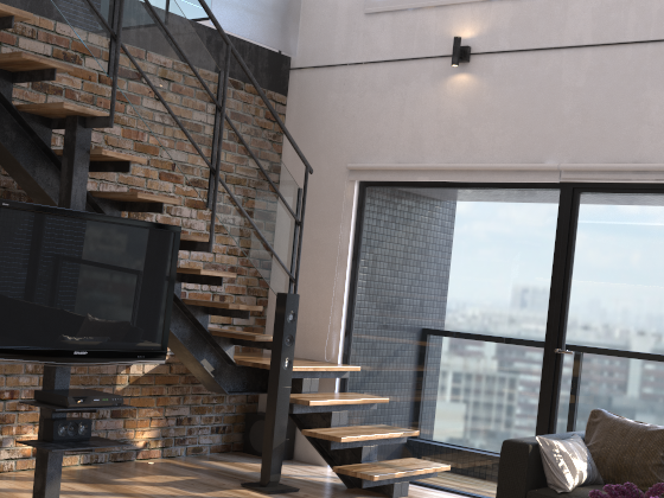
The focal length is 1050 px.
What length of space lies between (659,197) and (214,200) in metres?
2.60

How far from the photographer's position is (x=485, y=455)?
673 cm

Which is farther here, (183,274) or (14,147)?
(183,274)

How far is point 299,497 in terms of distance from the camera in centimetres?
617

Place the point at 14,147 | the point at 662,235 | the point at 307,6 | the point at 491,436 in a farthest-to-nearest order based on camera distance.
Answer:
the point at 307,6 → the point at 491,436 → the point at 662,235 → the point at 14,147

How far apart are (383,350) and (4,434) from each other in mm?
2616

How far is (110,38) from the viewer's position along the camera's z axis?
17.5 ft

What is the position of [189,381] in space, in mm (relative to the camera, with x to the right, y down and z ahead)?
(-991, 917, 7230)

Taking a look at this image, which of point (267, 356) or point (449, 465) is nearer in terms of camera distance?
point (449, 465)

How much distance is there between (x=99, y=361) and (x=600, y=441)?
2653mm

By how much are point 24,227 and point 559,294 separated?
3279 millimetres

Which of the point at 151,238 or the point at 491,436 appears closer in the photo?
the point at 151,238

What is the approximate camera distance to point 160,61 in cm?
559

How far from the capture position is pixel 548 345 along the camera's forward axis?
653cm

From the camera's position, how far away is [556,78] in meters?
6.62

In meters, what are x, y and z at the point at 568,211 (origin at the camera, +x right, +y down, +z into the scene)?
(1.46, -0.23, 6.54)

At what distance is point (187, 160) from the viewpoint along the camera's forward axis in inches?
228

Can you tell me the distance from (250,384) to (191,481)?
0.93 metres

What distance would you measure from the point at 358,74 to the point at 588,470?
3463 millimetres

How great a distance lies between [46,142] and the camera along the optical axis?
219 inches

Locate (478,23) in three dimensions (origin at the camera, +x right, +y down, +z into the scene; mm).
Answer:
(953, -1466, 7000)

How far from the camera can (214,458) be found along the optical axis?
287 inches

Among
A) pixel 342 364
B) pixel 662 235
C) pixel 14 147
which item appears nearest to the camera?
pixel 14 147
